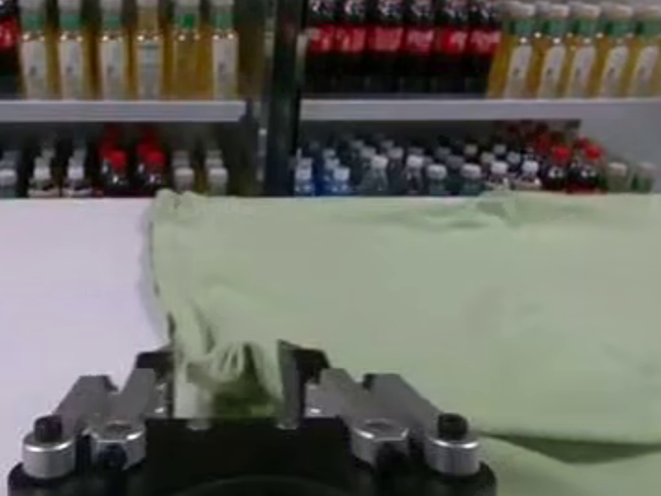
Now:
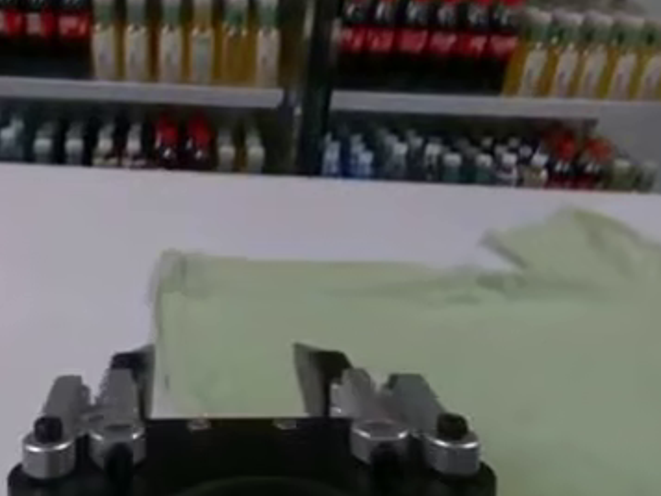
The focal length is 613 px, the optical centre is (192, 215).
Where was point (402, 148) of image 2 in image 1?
[381, 161]
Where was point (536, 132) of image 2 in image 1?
[522, 137]
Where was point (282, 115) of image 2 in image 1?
[245, 131]
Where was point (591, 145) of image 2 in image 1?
[582, 148]
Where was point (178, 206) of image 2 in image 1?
[113, 251]
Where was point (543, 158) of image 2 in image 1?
[534, 164]
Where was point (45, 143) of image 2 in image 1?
out of view
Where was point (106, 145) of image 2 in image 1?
[44, 174]
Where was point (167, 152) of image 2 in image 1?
[115, 179]
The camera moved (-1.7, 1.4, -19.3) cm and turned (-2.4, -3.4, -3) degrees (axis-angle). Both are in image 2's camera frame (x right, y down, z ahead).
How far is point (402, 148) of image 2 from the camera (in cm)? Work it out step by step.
In image 1: (381, 161)
Lens distortion: small
With the camera's turn undone = (381, 161) rotated by (2.4, 3.4, 3) degrees = (426, 145)
Shift in x = 426 - 402 = 24 px
Pixels from centre = 426 - 192 = 234 px
Depth = (focal length · move right - pixels from centre · move ahead) / shift = (613 · (-1.7) - 234 · (-19.3)) / 24 = (-1042.1 - (-4516.2)) / 24 = 3474.1 / 24 = 144.8 cm
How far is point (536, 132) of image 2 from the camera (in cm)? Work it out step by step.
In image 1: (522, 137)
Lens distortion: small
With the camera's turn undone = (522, 137) rotated by (2.4, 3.4, 3) degrees = (577, 127)
Shift in x = 577 - 536 = 41 px
Pixels from centre = 577 - 192 = 385 px
Depth = (focal length · move right - pixels from centre · move ahead) / shift = (613 · (-1.7) - 385 · (-19.3)) / 41 = (-1042.1 - (-7430.5)) / 41 = 6388.4 / 41 = 155.8 cm
